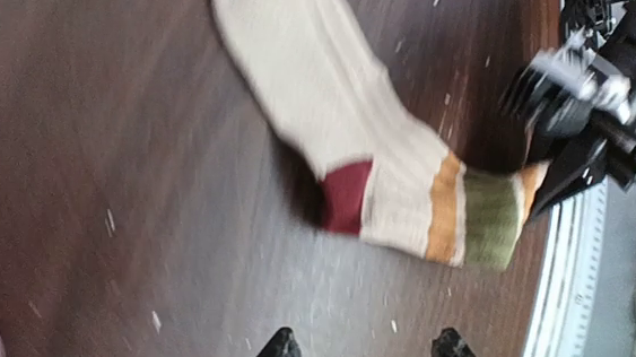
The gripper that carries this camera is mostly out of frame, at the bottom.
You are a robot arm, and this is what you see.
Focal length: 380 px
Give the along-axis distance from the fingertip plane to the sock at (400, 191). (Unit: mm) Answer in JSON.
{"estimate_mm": 124}
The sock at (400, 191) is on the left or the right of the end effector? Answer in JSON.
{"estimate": "right"}
